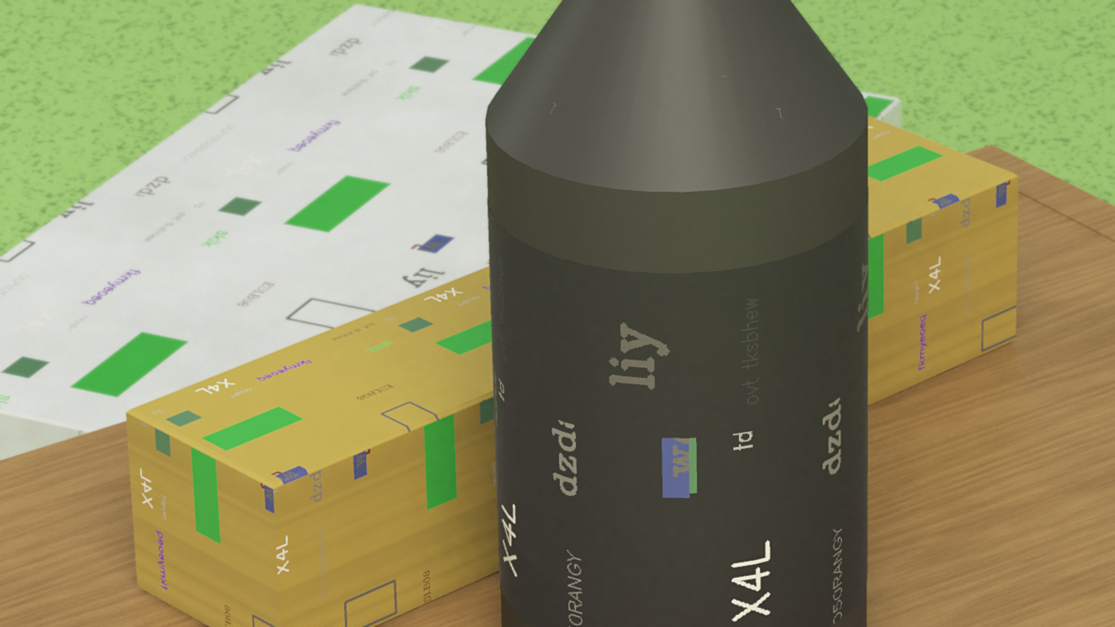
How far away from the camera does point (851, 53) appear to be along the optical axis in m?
1.688

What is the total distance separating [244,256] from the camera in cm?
142.7

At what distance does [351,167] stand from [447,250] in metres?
0.065

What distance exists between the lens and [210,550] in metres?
0.931

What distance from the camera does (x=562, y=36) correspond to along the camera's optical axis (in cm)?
87.1

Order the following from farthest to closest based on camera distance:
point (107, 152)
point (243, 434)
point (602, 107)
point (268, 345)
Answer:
point (107, 152) → point (268, 345) → point (243, 434) → point (602, 107)

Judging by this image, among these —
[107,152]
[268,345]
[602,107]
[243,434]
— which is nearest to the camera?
[602,107]

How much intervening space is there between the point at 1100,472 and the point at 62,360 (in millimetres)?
450

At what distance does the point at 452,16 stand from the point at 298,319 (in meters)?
0.354

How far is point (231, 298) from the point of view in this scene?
140.2 centimetres

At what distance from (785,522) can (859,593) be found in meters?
0.032

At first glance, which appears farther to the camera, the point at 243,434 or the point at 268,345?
the point at 268,345

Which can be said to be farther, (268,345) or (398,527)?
(268,345)

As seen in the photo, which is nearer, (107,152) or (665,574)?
(665,574)

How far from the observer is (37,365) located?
4.486ft

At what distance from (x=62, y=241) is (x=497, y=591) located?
0.509m

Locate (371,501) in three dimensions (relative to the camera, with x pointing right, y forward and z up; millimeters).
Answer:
(-34, 928, -34)

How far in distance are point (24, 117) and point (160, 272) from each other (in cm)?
25.2

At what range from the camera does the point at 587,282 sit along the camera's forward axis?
2.846ft

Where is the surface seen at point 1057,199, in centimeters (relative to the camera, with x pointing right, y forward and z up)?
(10.8, 110.2, 2.5)

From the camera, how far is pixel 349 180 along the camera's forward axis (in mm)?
1472

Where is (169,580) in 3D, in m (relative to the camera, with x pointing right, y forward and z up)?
(-0.072, 0.945, -0.049)

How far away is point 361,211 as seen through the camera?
1.452 meters
